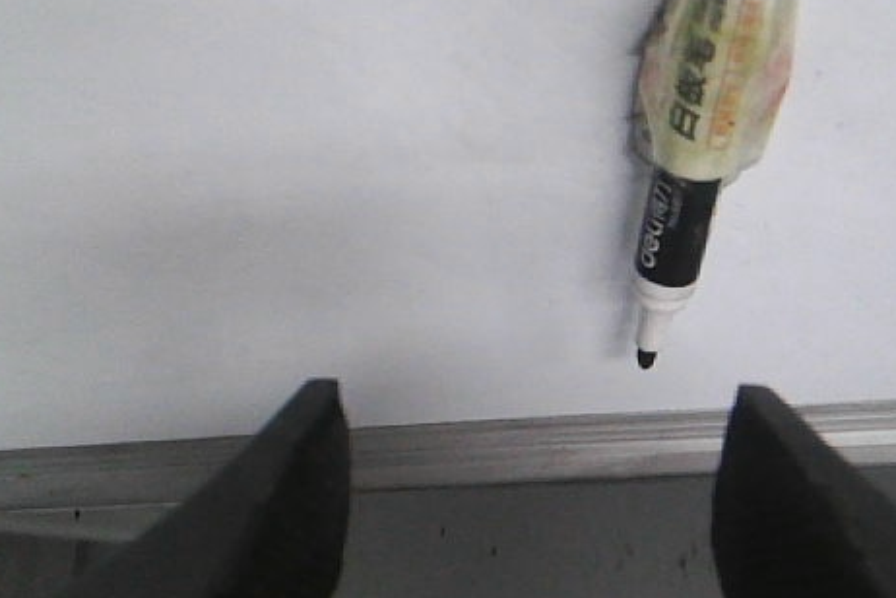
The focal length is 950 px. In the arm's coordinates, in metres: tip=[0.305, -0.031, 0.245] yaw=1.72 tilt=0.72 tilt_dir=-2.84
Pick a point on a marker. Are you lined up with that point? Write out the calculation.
Marker: pixel (716, 66)
Where the gripper would land if lowered vertically: (583, 498)
Error right in the picture ≈ 0.029 m
Error up in the picture ≈ 0.070 m
Picture right, in the arm's axes = (cos(yaw), sin(yaw)) = (cos(1.72), sin(1.72)) = (-0.149, 0.989)
Picture up, in the arm's axes = (-sin(yaw), cos(yaw)) = (-0.989, -0.149)
Move = error right × picture right + error up × picture up = 0.029 × (-0.149, 0.989) + 0.070 × (-0.989, -0.149) = (-0.074, 0.018) m
Goal = tip + move = (0.305, -0.031) + (-0.074, 0.018) = (0.231, -0.013) m
Length of the move = √((-0.074)² + 0.018²) = 0.076 m
Lined up (within 0.02 m)? 0.076 ≥ 0.02, so no
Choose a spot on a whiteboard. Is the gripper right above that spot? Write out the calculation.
Whiteboard: pixel (276, 28)
Where the gripper would land if lowered vertically: (583, 498)
Error right in the picture ≈ -0.060 m
Error up in the picture ≈ 0.087 m
Picture right, in the arm's axes = (cos(yaw), sin(yaw)) = (cos(1.72), sin(1.72)) = (-0.149, 0.989)
Picture up, in the arm's axes = (-sin(yaw), cos(yaw)) = (-0.989, -0.149)
Move = error right × picture right + error up × picture up = -0.060 × (-0.149, 0.989) + 0.087 × (-0.989, -0.149) = (-0.077, -0.072) m
Goal = tip + move = (0.305, -0.031) + (-0.077, -0.072) = (0.228, -0.103) m
Length of the move = √((-0.077)² + (-0.072)²) = 0.105 m
Lined up (within 0.02 m)? 0.105 ≥ 0.02, so no
